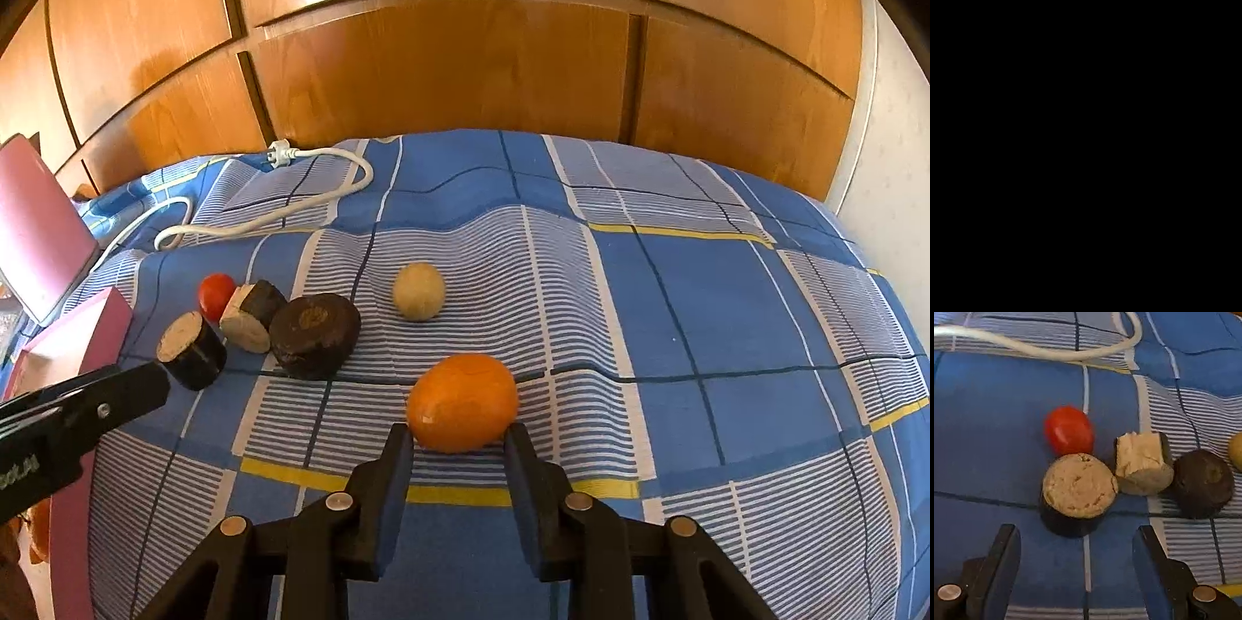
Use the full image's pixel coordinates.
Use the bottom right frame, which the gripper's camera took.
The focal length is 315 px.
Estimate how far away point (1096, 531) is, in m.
0.156
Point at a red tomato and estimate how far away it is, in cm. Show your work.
Location: (1069, 430)
Opposite edges: (1044, 432), (1093, 428)
Apparent size = √((1093 − 1044)² + (432 − 428)²) = 49 px
True size ≈ 2.6 cm
Distance = focal length × true size / apparent size = 315 × 2.6 / 49 = 16.7 cm
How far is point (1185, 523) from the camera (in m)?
0.167
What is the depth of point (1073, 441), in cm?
16.5
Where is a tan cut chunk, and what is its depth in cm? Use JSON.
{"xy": [1142, 462], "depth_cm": 15.4}
